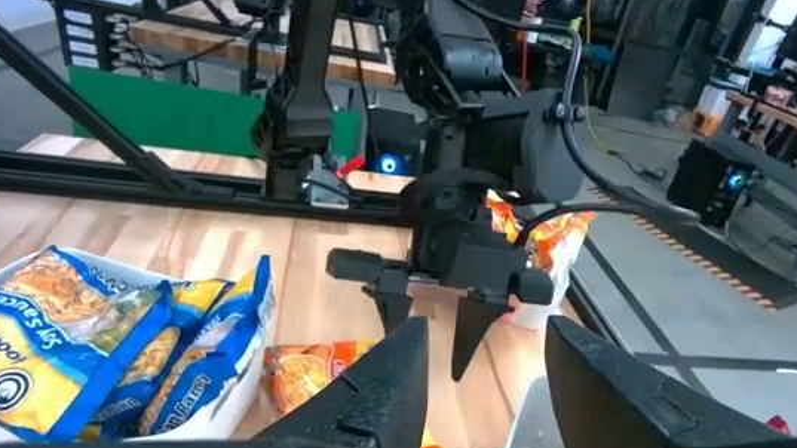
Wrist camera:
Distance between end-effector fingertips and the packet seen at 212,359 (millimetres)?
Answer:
I estimate 223 mm.
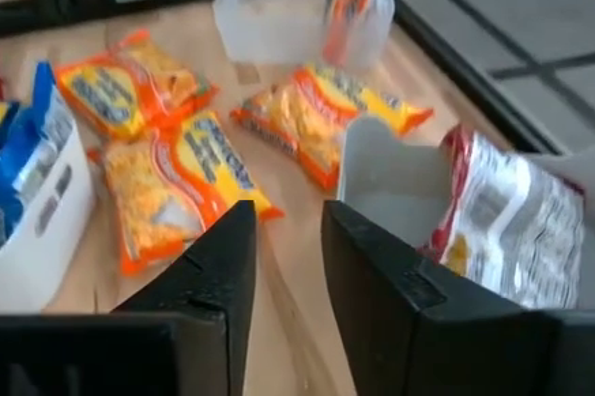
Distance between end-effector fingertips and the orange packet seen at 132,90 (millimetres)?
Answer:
I estimate 357 mm.
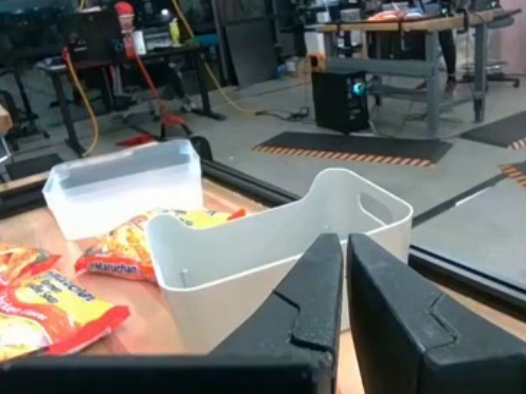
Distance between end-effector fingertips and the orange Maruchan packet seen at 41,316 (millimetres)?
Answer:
I estimate 329 mm.
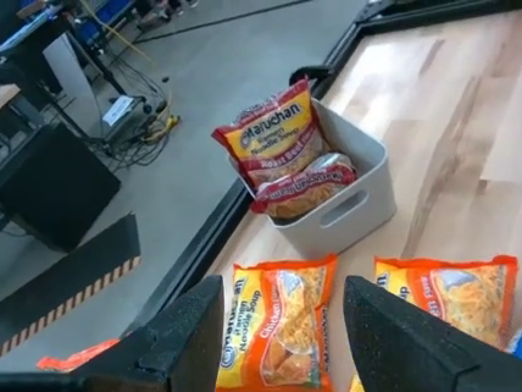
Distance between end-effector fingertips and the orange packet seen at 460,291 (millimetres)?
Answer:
I estimate 258 mm.
